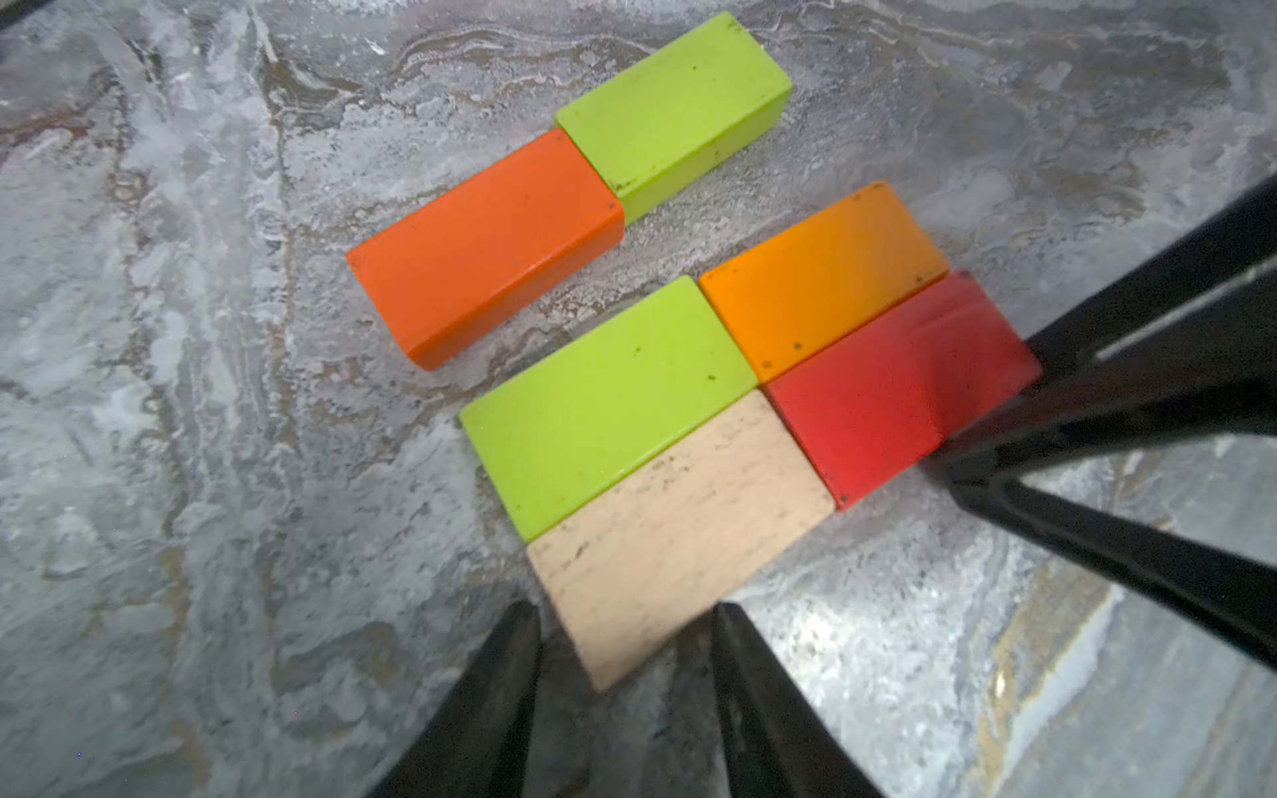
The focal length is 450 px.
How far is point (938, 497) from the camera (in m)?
0.101
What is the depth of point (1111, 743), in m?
0.093
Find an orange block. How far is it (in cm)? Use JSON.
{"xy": [463, 264], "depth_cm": 9.7}
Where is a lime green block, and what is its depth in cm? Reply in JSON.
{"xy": [671, 118], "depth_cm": 10.9}
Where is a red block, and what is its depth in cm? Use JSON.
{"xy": [871, 405], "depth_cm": 9.3}
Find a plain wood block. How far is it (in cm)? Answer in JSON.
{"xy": [702, 517], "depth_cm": 8.9}
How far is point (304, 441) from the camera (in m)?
0.099
